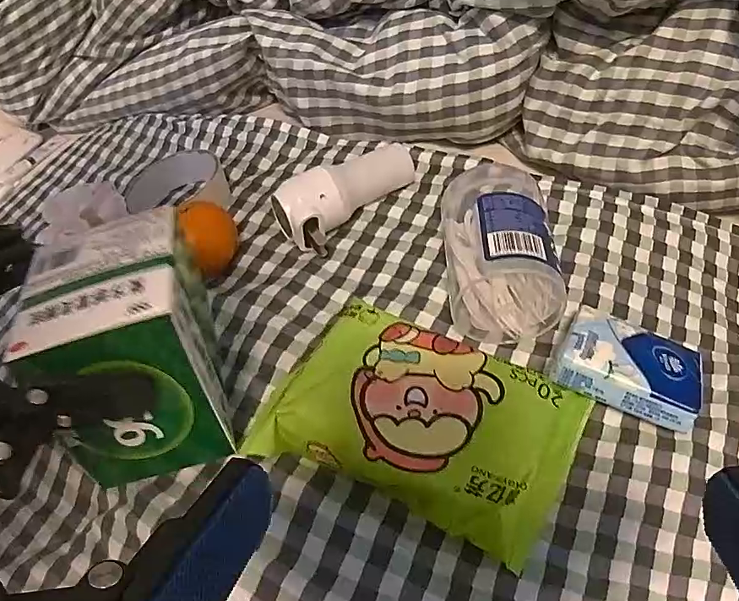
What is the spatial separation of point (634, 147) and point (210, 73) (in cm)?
36.8

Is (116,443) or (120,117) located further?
(120,117)

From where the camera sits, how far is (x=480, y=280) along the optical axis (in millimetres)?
253

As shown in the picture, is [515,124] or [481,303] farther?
[515,124]

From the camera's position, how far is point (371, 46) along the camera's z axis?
1.276 feet

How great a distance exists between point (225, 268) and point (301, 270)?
1.99 inches

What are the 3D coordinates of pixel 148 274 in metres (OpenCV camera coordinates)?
(-0.086, -0.010, 0.187)

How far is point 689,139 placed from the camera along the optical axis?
0.294 metres

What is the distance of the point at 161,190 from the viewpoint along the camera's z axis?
0.406m

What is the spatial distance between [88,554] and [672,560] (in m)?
0.277

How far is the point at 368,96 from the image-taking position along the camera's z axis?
37.9 centimetres

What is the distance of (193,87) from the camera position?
1.471ft

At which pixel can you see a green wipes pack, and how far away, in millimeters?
[421,415], 215 millimeters

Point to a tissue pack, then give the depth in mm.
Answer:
[629,374], 214 mm

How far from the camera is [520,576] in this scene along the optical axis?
18.7cm

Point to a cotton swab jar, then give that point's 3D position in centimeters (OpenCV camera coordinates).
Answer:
(503, 254), at (6.4, -2.2, 24.3)

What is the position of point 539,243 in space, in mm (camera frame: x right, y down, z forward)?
(84, -29, 249)

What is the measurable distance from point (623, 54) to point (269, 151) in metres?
0.285

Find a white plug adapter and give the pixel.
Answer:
[342,194]

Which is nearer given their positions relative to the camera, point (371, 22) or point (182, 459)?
point (182, 459)

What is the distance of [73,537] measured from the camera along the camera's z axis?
0.732ft
